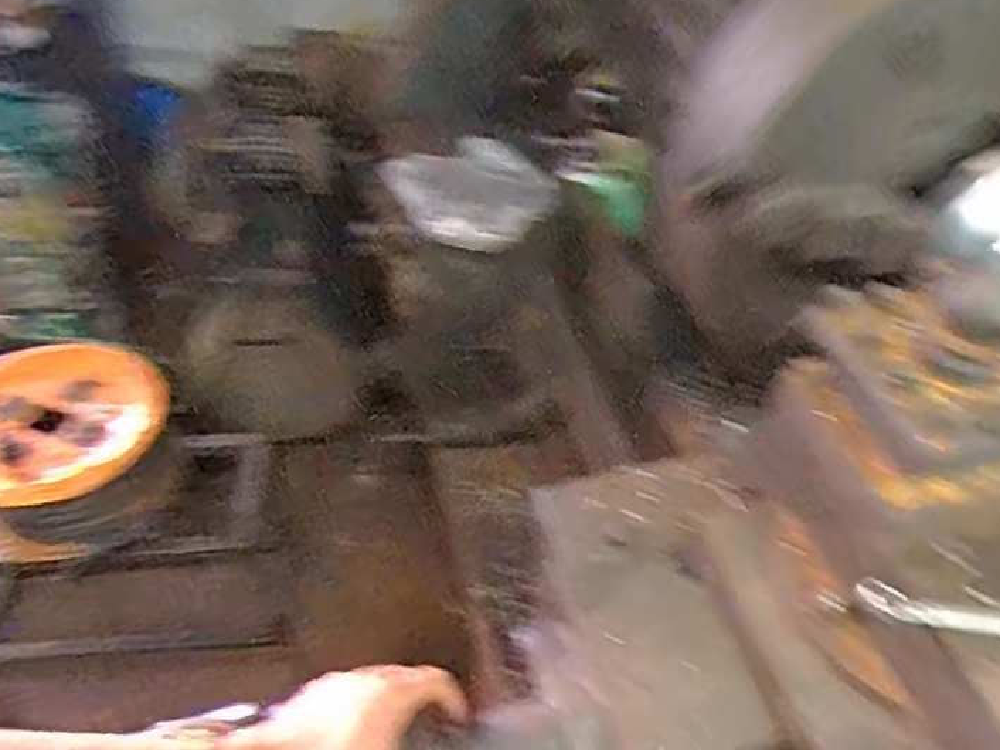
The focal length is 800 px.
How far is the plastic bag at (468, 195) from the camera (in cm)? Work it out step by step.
Edge pixels: (385, 187), (558, 187)
Real span: about 24.5 cm
Span in pixels = 558 - 385 = 173 px
Depth = focal length * real span / span in pixels = 800 * 24.5 / 173 = 113.3 cm
